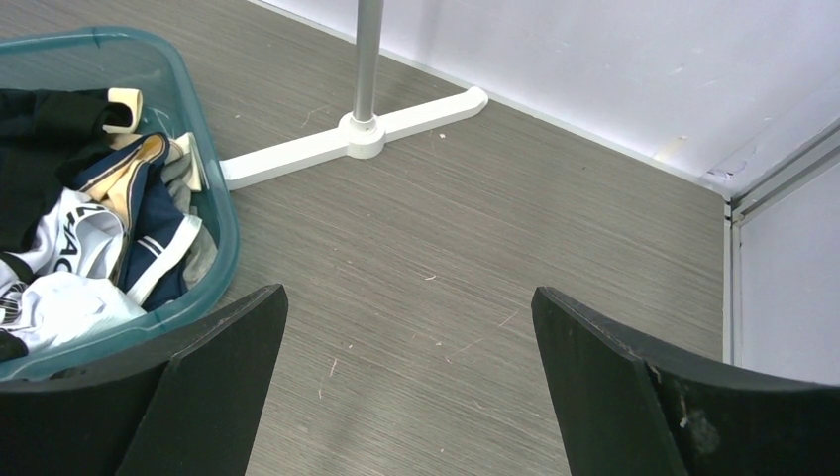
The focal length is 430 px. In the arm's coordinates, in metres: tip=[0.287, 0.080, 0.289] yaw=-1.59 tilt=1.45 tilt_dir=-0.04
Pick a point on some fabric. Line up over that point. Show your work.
Fabric: at (74, 306)
Spot straight below the gripper: (361, 432)
Gap right in the image ≈ -0.226 m
Gap up in the image ≈ 0.071 m
Image right, in the arm's axes = (cos(yaw), sin(yaw)) = (cos(-1.59), sin(-1.59)) = (-0.019, -1.000)
Image up, in the arm's axes = (-sin(yaw), cos(yaw)) = (1.000, -0.019)
Move = gap right × image right + gap up × image up = -0.226 × (-0.019, -1.000) + 0.071 × (1.000, -0.019) = (0.075, 0.225) m
Target = tip + move = (0.287, 0.080) + (0.075, 0.225) = (0.362, 0.305) m
Distance to move = √(0.075² + 0.225²) = 0.237 m
Lined up to begin with (within 0.02 m)? 0.237 ≥ 0.02, so no
